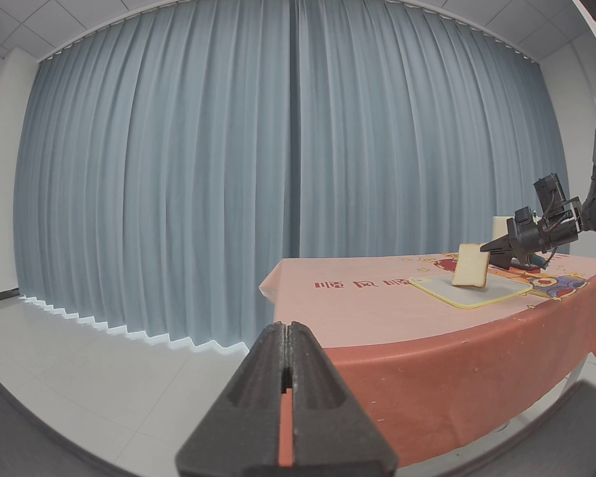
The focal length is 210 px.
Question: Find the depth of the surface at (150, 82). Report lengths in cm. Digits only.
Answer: 113

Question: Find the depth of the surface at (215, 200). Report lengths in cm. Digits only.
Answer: 127

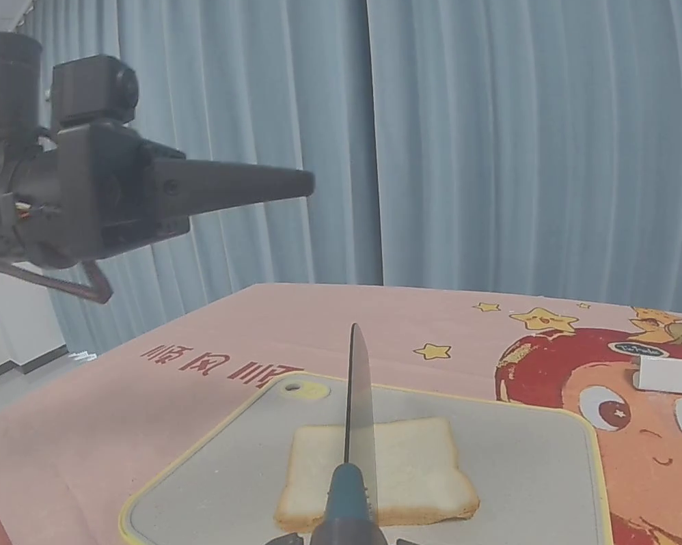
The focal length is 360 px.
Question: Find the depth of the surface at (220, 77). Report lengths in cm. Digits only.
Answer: 131

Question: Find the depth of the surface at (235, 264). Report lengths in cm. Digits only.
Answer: 148

